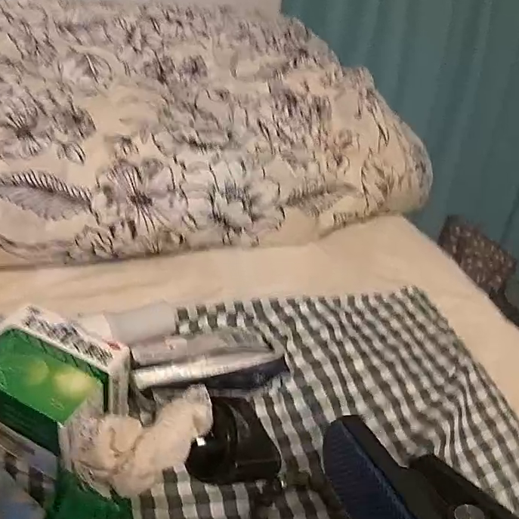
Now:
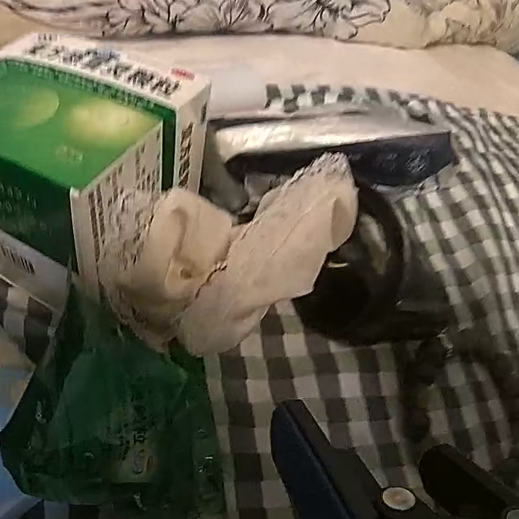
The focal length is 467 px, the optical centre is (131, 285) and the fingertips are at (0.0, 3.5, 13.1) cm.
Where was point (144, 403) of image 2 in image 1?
out of view
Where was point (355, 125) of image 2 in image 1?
[218, 359]
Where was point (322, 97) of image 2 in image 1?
[216, 318]
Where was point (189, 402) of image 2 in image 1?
out of view
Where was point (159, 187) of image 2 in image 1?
[101, 412]
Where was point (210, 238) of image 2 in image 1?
[128, 437]
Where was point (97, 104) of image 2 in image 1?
[68, 371]
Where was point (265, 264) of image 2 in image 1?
[155, 451]
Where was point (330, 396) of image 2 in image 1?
[204, 515]
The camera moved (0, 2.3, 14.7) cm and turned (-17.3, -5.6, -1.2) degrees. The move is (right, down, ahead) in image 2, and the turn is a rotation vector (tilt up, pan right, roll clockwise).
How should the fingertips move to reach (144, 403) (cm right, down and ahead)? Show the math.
In image 1: out of view, so can't triangulate
Depth ≈ 12.5 cm
Right of the camera = (x - centre x) * depth / focal length = (144 - 131) * 12.5 / 467 = 0.3 cm
Down from the camera = (y - centre y) * depth / focal length = (403 - 285) * 12.5 / 467 = 3.2 cm
From the fingertips = (right, down, depth) - fingertips = (0.3, 3.2, 12.5) - (0.0, 3.5, 13.1) = (0.3, -0.3, -0.6) cm
Between the fingers? yes
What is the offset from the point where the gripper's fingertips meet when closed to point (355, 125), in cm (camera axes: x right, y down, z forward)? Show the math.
In image 1: (218, 359)
Lens distortion: too large to triangulate
Depth ≈ 16.5 cm
Right of the camera ≈ 9.1 cm
Down from the camera ≈ -6.5 cm
From the fingertips = (right, down, depth) - fingertips = (9.1, -6.5, 16.5) - (0.0, 3.5, 13.1) = (9.1, -10.0, 3.4) cm
Between the fingers? no
